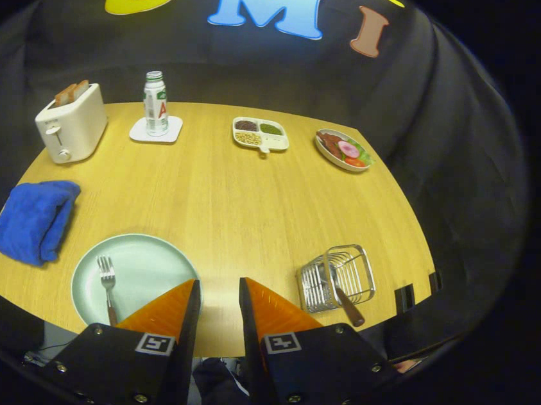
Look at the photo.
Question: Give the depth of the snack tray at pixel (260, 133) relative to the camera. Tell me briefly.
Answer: Measured from the camera, the snack tray at pixel (260, 133) is 56.4cm away.

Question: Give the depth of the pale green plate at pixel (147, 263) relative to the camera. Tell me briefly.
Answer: Measured from the camera, the pale green plate at pixel (147, 263) is 25.2cm away.

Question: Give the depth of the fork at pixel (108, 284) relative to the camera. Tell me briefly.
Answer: Measured from the camera, the fork at pixel (108, 284) is 20.5cm away.

